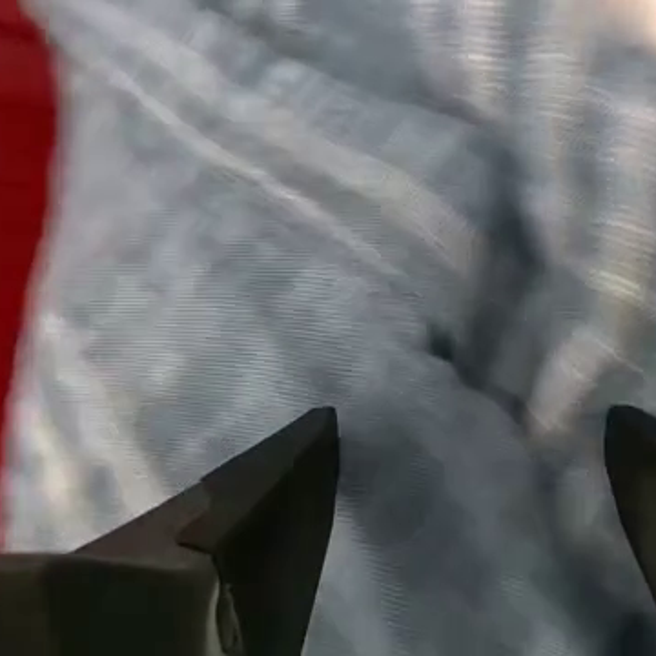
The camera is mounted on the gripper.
<question>The striped garment at (463, 237): lateral and vertical shift needed to align the TCP?</question>
<answer>0.1 centimeters left and 3.5 centimeters up to line up with the striped garment at (463, 237).</answer>
<question>Quick check: fingertips to the striped garment at (463, 237), along the approach axis, how far?</question>
<answer>1.3 centimeters forward.</answer>
